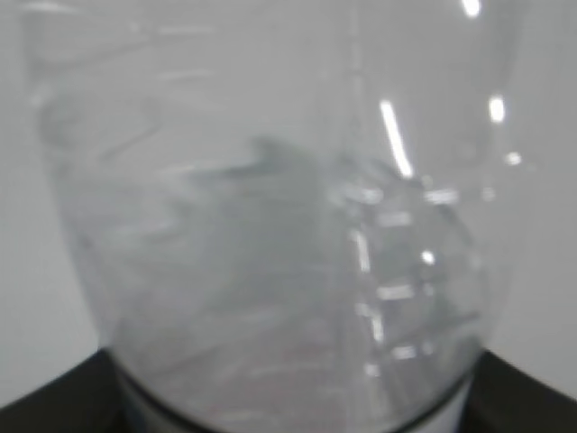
Tell me how far into the scene point column 2, row 51 sits, measured from the camera. No need to be exact.
0.34 meters

What's the camera depth reading for point column 12, row 330? No need to be exact.
0.33 meters

Is point column 2, row 44 nearer the camera than point column 556, row 329 is? (yes/no)
no

For this image, determine the depth of point column 65, row 321. No need to be exact.
0.34 meters

I need to know: is point column 14, row 301 over 0.8 meters from the camera? (yes/no)
no

I want to know how far point column 26, row 247 is from the camera. No need to be exact.
0.35 meters

